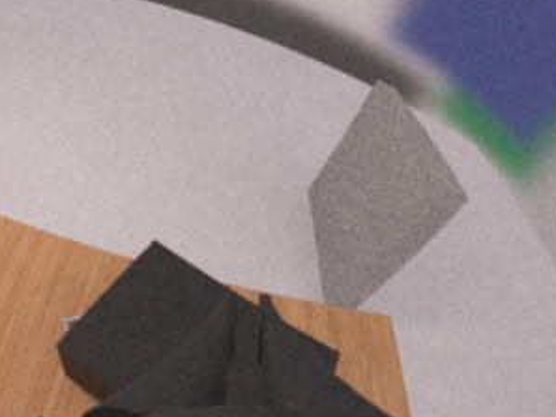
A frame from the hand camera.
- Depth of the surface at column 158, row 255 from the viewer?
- The depth is 33.4 centimetres.
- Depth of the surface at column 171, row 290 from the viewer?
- The depth is 31.4 centimetres.
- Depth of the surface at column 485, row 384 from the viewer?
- The depth is 164.9 centimetres.
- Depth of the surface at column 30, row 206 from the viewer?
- The depth is 123.7 centimetres.
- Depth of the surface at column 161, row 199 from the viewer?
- The depth is 161.6 centimetres.
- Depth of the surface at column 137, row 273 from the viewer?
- The depth is 30.9 centimetres.
